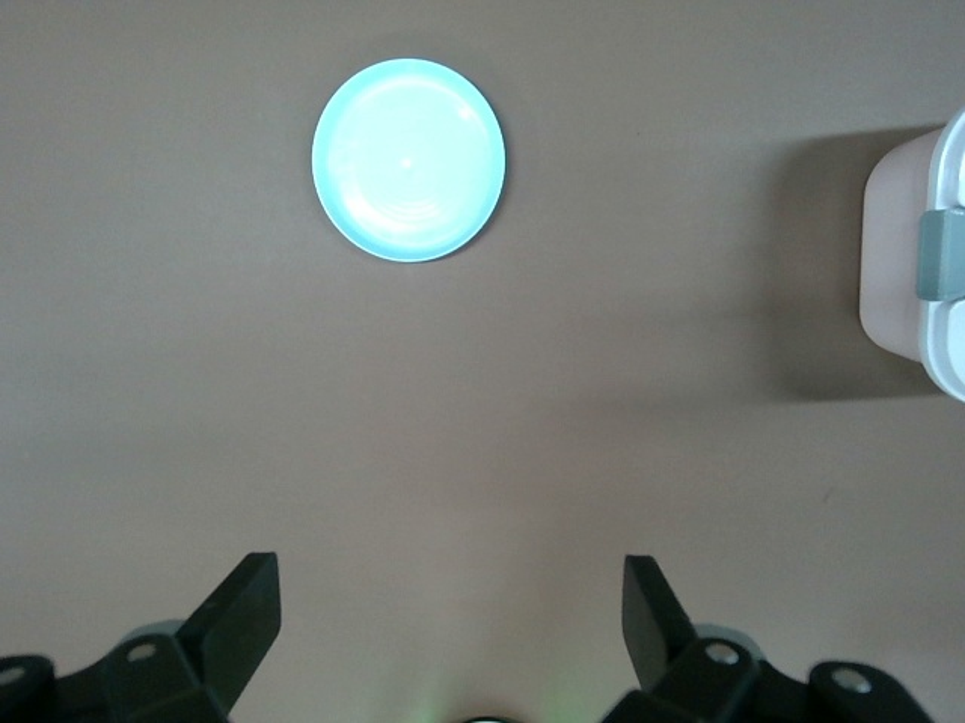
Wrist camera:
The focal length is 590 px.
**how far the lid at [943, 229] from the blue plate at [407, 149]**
17.5 inches.

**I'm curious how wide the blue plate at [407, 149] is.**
7.3 inches.

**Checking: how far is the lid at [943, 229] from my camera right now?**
16.1 inches.

